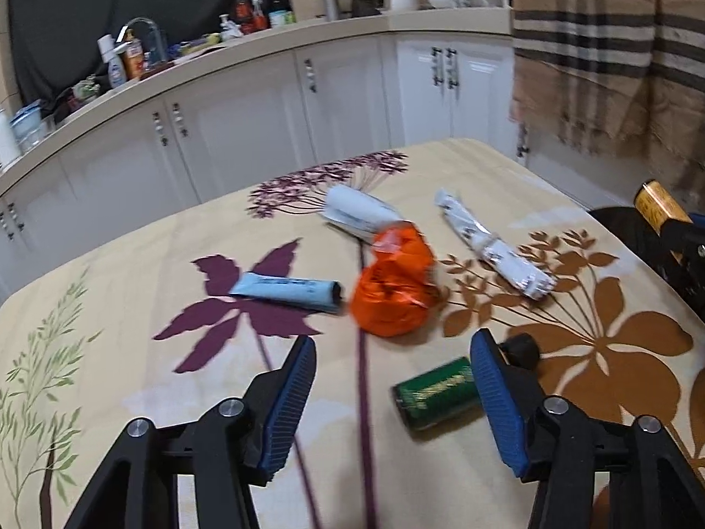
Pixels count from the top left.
The orange bag width, in cm? A rough figure will do. Digits only. 4
How long is the orange bag physically, in cm? A rough figure will do. Digits only. 6
distance from the small tube seen at (321, 295) to the orange bag seen at (395, 293), in cm? A rough figure will do. Digits only. 5
How far does the orange bag lie from the point of view of this shot, in cm? A rough figure will do. Digits only. 17
